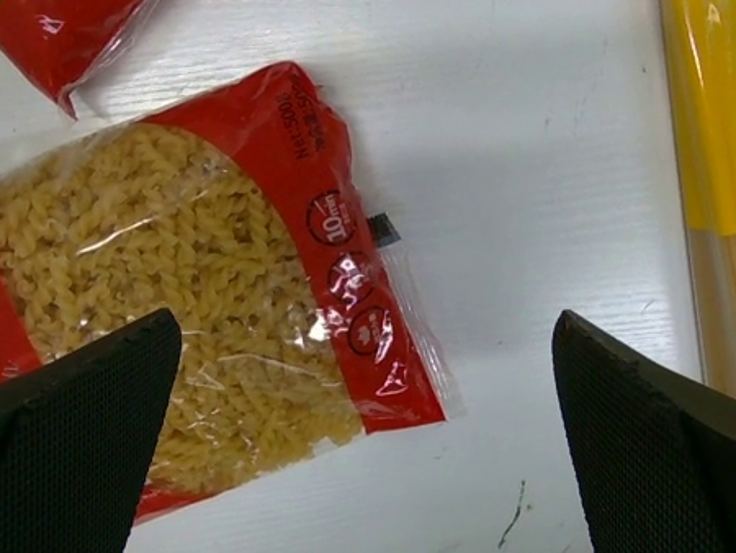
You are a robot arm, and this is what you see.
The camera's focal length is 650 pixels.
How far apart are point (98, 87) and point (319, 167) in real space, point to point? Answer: 10.4cm
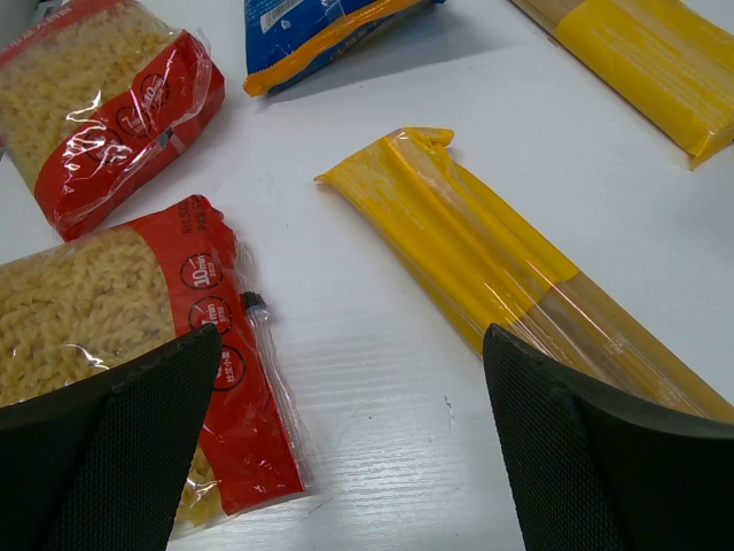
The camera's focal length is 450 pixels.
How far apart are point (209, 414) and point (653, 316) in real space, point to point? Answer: 22.7cm
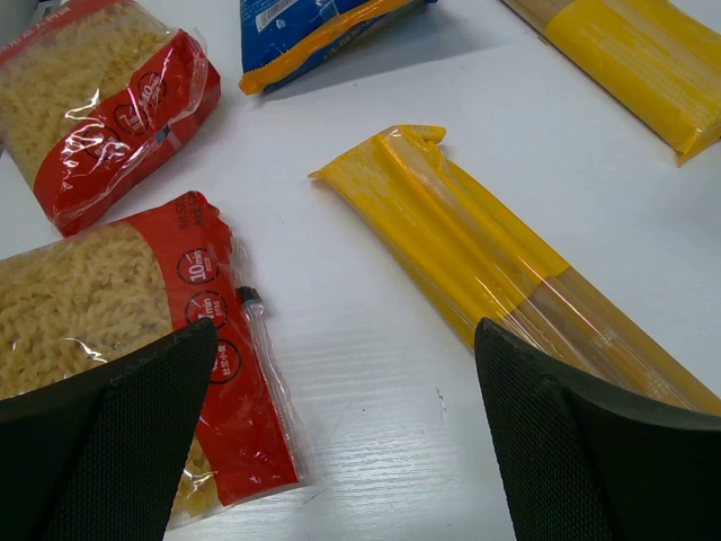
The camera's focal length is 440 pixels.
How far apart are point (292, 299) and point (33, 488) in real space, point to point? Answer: 19.4cm
